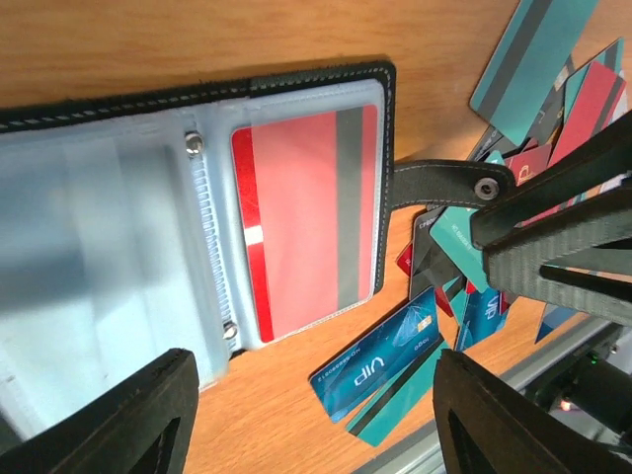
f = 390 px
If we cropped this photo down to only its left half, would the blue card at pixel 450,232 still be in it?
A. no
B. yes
A
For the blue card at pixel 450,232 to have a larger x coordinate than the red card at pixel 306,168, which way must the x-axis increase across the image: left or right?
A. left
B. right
B
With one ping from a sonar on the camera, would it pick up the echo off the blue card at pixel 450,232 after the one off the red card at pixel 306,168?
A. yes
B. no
A
